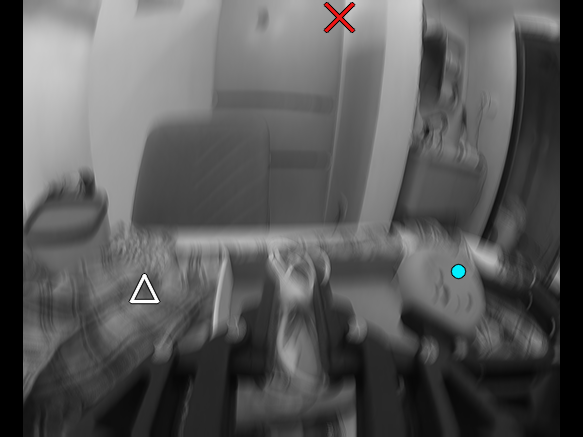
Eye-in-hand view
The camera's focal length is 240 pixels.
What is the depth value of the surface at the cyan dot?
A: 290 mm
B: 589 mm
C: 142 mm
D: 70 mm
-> C: 142 mm
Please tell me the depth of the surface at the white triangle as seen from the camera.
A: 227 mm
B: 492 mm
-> A: 227 mm
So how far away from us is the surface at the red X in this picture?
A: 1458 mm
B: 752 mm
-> B: 752 mm
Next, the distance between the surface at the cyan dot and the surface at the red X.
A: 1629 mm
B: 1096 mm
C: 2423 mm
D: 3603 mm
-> B: 1096 mm
